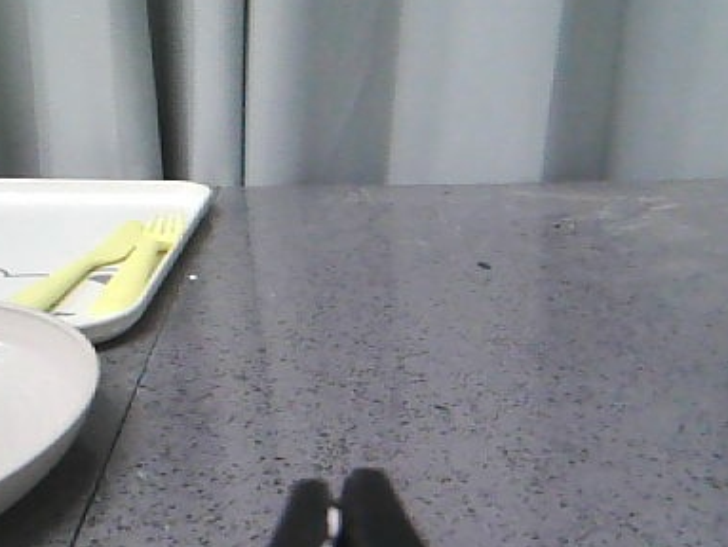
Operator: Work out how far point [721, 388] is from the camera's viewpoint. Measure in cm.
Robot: Around 38.9cm
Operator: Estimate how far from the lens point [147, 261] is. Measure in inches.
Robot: Around 19.9in
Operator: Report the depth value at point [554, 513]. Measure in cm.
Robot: Around 30.3cm
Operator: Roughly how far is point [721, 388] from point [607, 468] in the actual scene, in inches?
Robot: Around 3.5in
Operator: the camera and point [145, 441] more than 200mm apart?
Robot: Yes
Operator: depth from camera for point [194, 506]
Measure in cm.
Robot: Around 30.6cm
